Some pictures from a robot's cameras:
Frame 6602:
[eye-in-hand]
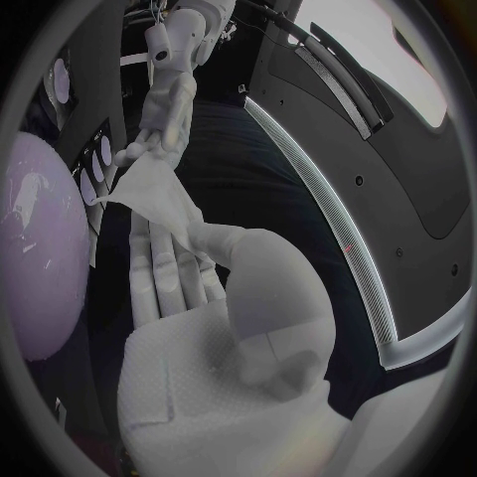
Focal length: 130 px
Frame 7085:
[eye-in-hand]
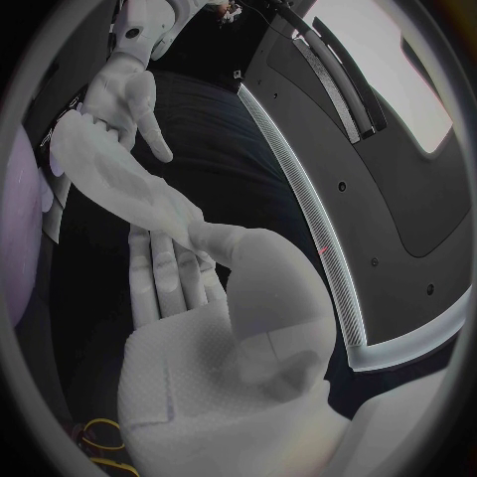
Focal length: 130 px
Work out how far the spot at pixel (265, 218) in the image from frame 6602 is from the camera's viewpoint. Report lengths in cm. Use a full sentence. Along the camera's viewing axis, the spot at pixel (265, 218) in the image from frame 6602 is 95 centimeters out.
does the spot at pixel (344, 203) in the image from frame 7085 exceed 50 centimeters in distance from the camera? Yes.
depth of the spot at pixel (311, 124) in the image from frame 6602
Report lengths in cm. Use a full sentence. The camera is separated from the spot at pixel (311, 124) in the image from frame 6602 by 136 centimeters.
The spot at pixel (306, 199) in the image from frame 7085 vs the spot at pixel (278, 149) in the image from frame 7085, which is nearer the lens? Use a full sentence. Out of the spot at pixel (306, 199) in the image from frame 7085 and the spot at pixel (278, 149) in the image from frame 7085, closest to the camera is the spot at pixel (306, 199) in the image from frame 7085.
